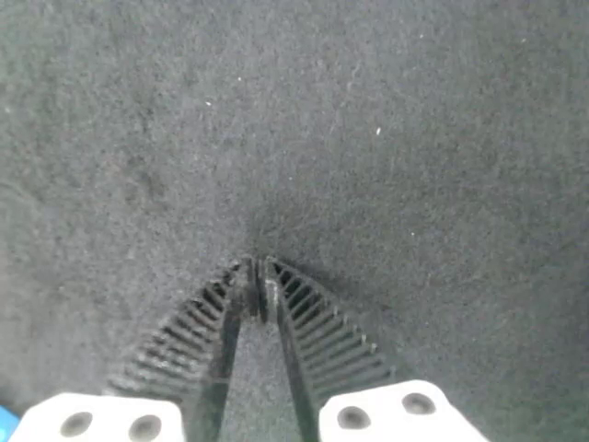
The point at x=570, y=357 lies at roughly 12.2 centimetres from the camera.
The camera is separated from the point at x=410, y=182 by 11.9 centimetres.
Judging by eye, the point at x=289, y=286 is 10.9 centimetres from the camera.
